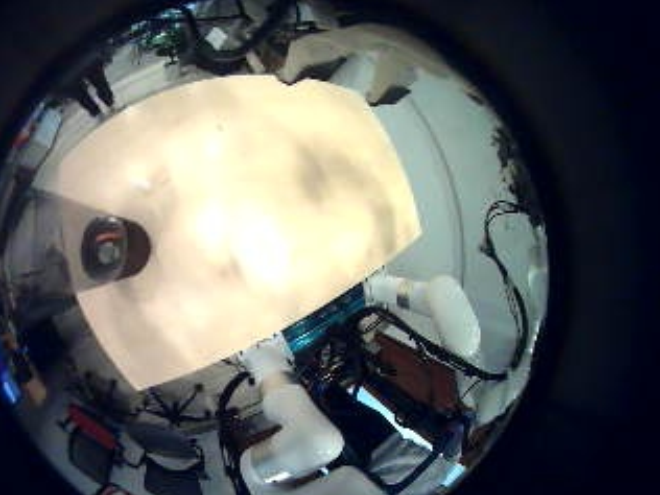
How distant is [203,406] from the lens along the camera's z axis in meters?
0.582

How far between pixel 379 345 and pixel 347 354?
1.301 m

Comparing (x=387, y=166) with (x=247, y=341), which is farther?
(x=387, y=166)

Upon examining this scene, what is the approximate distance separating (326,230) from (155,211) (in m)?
0.398

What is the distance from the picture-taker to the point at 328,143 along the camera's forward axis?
1.475 ft

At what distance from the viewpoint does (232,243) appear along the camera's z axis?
0.896 feet

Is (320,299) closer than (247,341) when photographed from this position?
No

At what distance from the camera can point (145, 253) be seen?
0.147 m

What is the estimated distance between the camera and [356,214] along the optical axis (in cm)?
48.8

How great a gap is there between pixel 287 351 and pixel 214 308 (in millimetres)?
257

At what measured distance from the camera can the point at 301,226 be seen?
1.224 ft

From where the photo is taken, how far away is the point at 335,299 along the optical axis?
0.488 metres

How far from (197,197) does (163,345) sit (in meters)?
0.338

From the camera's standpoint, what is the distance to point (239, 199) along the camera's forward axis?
0.286 metres

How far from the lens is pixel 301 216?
0.375m

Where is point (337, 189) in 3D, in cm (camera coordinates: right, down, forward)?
(2.7, -16.3, 44.9)

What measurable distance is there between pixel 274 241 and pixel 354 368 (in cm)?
70.6

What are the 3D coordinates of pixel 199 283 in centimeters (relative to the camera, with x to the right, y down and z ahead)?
(-24.8, 6.3, 22.5)

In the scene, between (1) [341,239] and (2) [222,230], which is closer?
(2) [222,230]

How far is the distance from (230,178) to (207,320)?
1.030 ft

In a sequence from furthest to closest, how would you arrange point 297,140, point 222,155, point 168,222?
point 297,140 > point 222,155 > point 168,222

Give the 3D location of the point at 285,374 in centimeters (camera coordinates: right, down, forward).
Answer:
(-7.2, 26.4, 25.0)

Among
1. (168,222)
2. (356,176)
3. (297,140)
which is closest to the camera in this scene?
(168,222)
